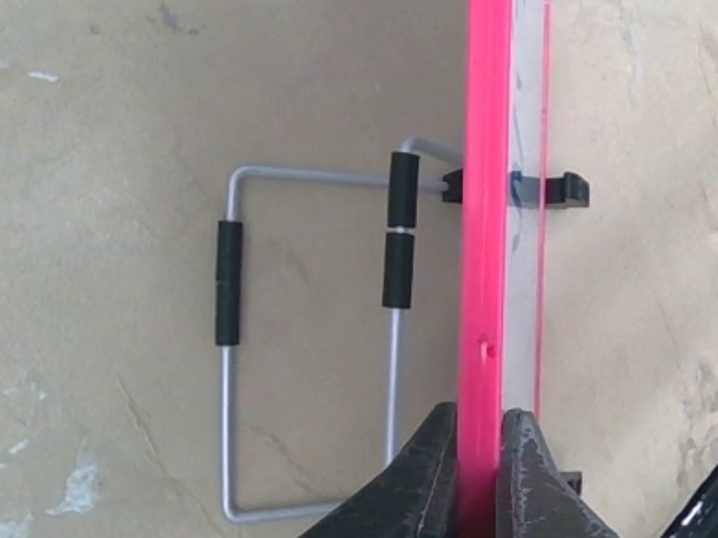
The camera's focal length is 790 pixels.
How far apart are the spot at pixel [151, 316] and the spot at pixel [641, 246] in real space, point to point?
A: 17.2 centimeters
B: 25.3 centimeters

B

Please estimate how far the spot at pixel [145, 263] lies from the spot at pixel [393, 140].
A: 12.0 centimeters
B: 7.4 centimeters

A

Based on this photo, what's the distance between the spot at pixel [630, 219] and the spot at pixel [33, 112]?
A: 59.4 centimeters
B: 28.5 centimeters

B

What distance is the spot at pixel [641, 246] from the camera at?
A: 23.8 centimeters
B: 42.1 centimeters
C: 74.4 centimeters

B

From this vantage point, how far off is the spot at pixel [33, 112]?
A: 32.9 centimeters
B: 18.4 centimeters
C: 5.8 centimeters
D: 10.3 centimeters

A

Depth reading at the spot at pixel [630, 219]?
A: 41.8 centimeters
B: 64.7 centimeters
C: 27.1 centimeters

A

the depth at the spot at pixel [145, 263]?
A: 34.1 centimeters
B: 72.4 centimeters

A

How far is the spot at pixel [151, 316] from me, looking through this camera?
A: 8.1 centimeters
B: 34.2 centimeters
C: 16.6 centimeters

B

